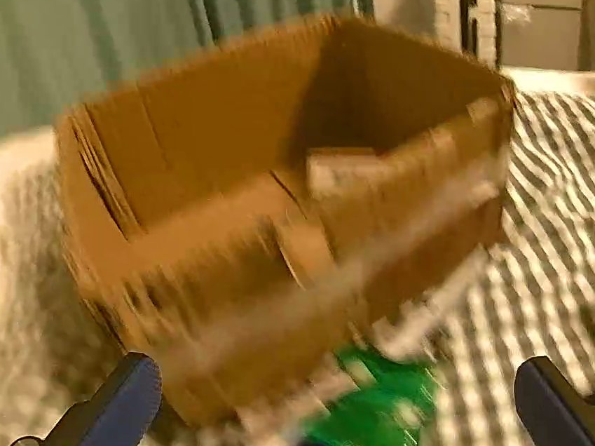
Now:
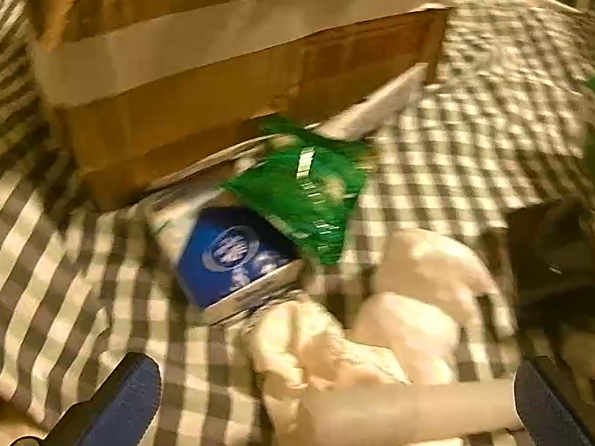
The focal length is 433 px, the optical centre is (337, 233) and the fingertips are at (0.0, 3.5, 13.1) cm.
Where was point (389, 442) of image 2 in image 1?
out of view
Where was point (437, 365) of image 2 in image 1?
out of view
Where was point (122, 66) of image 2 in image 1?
[202, 352]
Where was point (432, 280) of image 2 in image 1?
out of view
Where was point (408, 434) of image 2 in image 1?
out of view
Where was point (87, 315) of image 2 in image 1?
out of view
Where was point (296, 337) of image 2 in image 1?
out of view
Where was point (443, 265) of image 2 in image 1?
out of view
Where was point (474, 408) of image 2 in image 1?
out of view
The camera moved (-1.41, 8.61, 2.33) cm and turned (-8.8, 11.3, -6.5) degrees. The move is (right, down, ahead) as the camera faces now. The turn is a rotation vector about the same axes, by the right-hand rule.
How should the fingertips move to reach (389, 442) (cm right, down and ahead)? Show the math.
In image 1: out of view, so can't triangulate
Depth ~ 12.8 cm
Right of the camera ~ 1.7 cm
Down from the camera ~ 6.8 cm
From the fingertips = (right, down, depth) - fingertips = (1.7, 6.8, 12.8) - (0.0, 3.5, 13.1) = (1.7, 3.3, -0.3) cm
Between the fingers? no
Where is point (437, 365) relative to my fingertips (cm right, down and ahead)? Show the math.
In image 1: out of view, so can't triangulate
Depth ~ 16.2 cm
Right of the camera ~ 3.9 cm
Down from the camera ~ 5.2 cm
From the fingertips = (right, down, depth) - fingertips = (3.9, 5.2, 16.2) - (0.0, 3.5, 13.1) = (3.9, 1.7, 3.1) cm
Between the fingers? no
